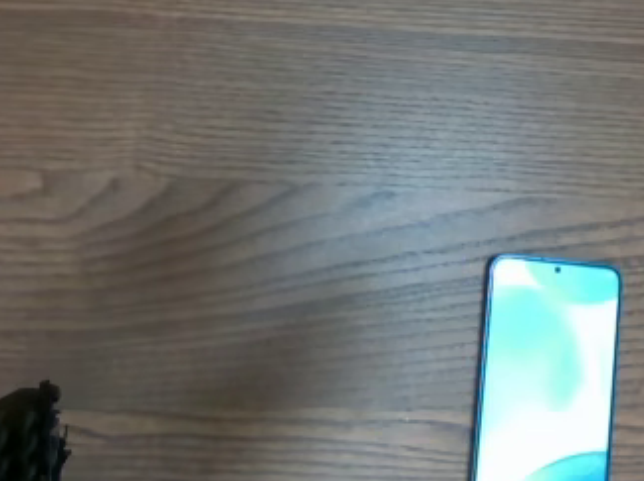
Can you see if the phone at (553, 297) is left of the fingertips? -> no
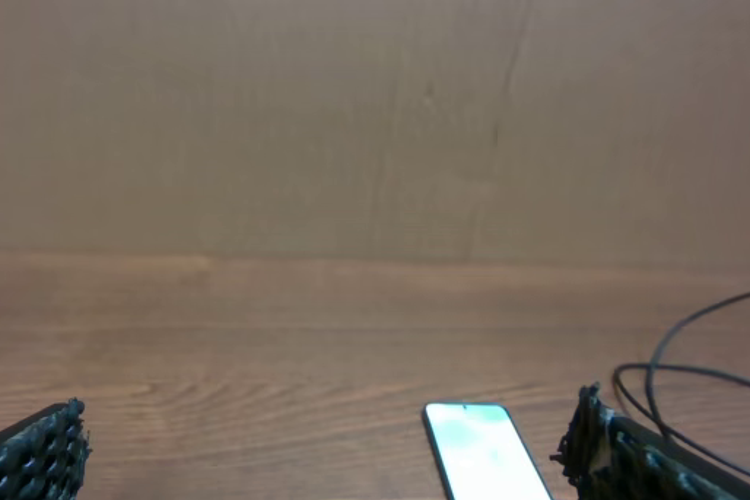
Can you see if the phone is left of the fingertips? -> no
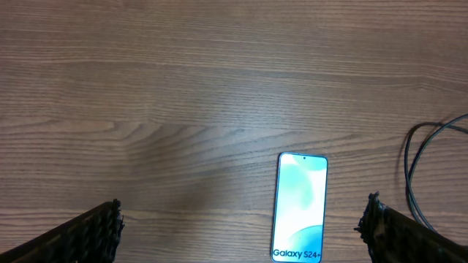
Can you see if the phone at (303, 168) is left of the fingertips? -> no
